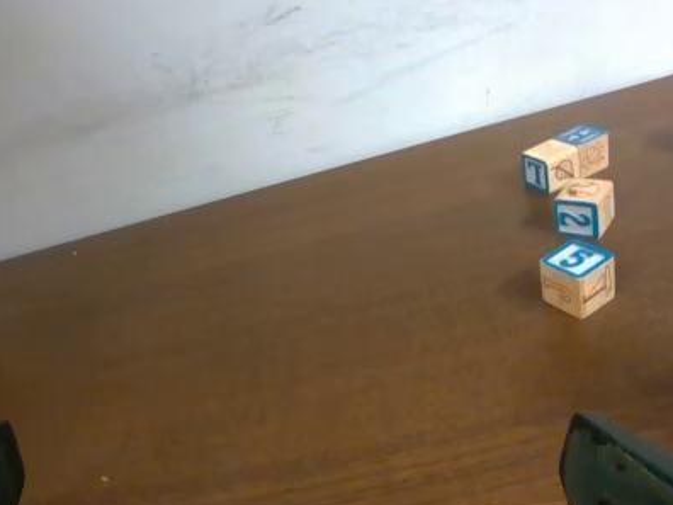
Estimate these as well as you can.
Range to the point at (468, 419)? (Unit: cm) around 29.7 centimetres
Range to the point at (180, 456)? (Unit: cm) around 32.4 centimetres
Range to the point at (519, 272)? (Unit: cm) around 38.9 centimetres
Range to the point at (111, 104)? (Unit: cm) around 58.5 centimetres
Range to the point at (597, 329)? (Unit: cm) around 32.8 centimetres
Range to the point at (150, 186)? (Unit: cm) around 63.6 centimetres
